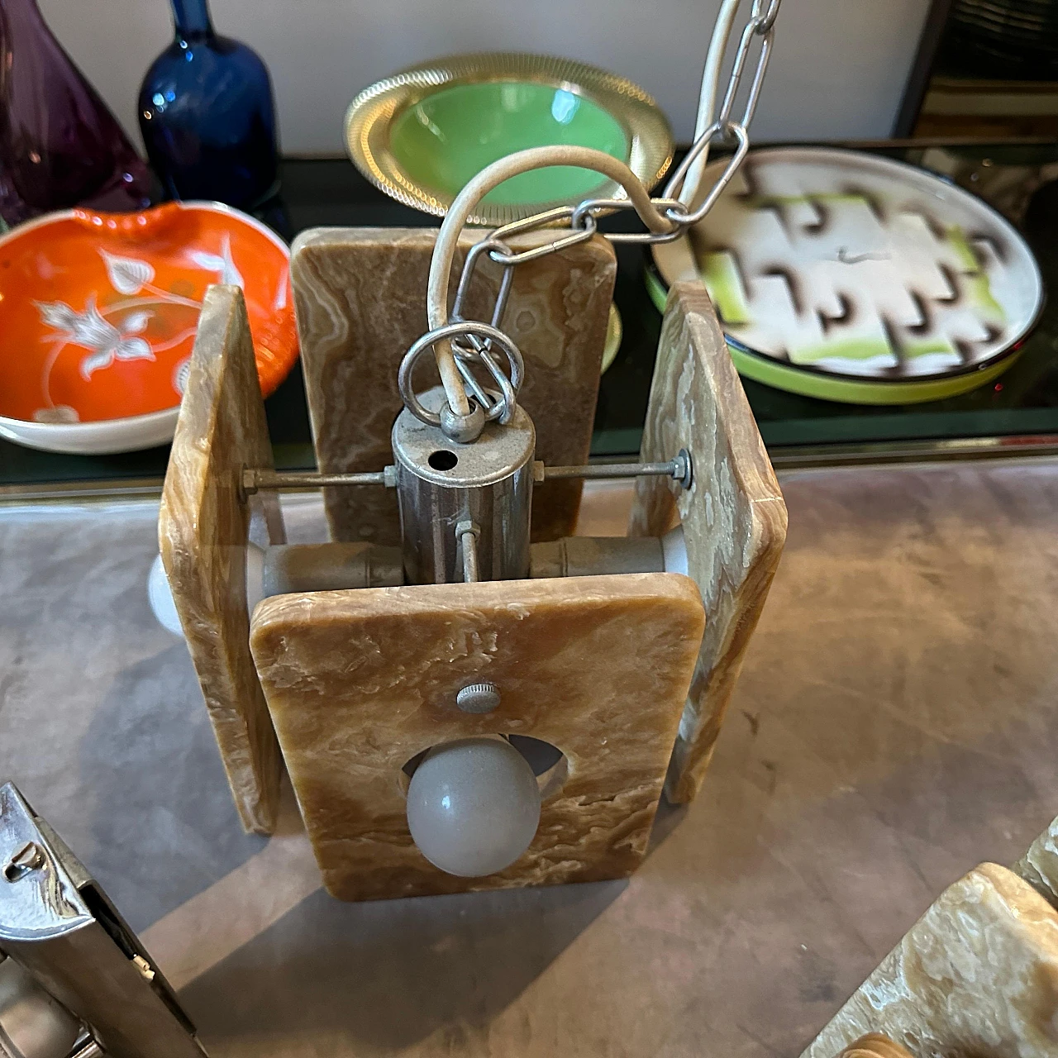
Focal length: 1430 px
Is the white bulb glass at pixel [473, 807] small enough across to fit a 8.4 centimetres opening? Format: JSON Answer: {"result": true}
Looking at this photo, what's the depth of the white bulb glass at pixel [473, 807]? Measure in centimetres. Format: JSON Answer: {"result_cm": 48.0}
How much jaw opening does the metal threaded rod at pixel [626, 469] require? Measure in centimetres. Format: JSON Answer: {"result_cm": 0.5}
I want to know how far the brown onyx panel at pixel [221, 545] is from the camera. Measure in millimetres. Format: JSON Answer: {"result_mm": 514}
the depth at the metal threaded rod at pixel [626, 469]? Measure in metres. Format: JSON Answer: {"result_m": 0.557}
